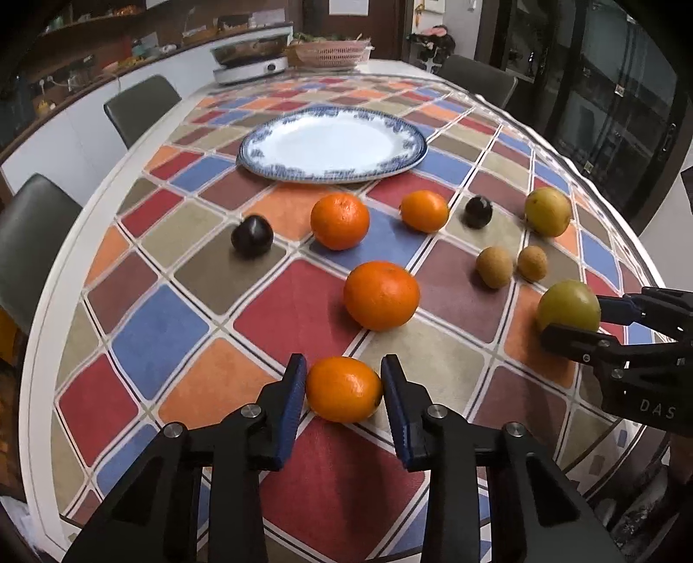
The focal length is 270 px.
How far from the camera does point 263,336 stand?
0.492 feet

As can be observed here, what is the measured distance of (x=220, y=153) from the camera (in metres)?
0.282

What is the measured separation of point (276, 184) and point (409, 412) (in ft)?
0.745

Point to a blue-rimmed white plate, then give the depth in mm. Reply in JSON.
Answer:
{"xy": [407, 154], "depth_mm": 247}

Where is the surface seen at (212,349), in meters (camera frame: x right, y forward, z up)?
(-0.078, 0.144, -0.033)

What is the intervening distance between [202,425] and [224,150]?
31.7cm

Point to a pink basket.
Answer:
[331, 52]

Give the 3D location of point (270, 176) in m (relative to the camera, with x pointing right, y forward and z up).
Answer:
(-0.067, 0.219, 0.108)

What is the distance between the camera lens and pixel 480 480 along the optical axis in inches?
4.00

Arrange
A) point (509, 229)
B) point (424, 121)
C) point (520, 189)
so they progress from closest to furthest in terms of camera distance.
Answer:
point (509, 229)
point (520, 189)
point (424, 121)

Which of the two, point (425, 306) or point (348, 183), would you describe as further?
point (348, 183)

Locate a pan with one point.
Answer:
(250, 50)

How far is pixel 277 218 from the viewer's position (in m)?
0.205

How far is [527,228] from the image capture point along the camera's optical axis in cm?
20.9

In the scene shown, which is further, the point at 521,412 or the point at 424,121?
the point at 424,121

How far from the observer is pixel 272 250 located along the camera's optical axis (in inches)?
7.35

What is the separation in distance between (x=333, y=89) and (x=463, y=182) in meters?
0.408

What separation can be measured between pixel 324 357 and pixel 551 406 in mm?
150

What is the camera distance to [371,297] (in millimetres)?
130

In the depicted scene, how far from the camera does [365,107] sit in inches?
14.48
